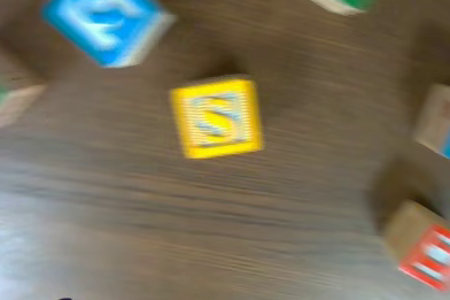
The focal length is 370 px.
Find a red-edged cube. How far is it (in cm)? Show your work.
Location: (435, 254)
Edges: (405, 273), (447, 223)
Apparent size = sqrt((447 - 405)**2 + (273 - 223)**2) = 65 px
True size ~ 3.2 cm
Distance = focal length * true size / apparent size = 370 * 3.2 / 65 = 18.2 cm
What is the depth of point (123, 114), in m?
0.18
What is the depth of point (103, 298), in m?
0.22
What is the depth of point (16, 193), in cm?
19.8
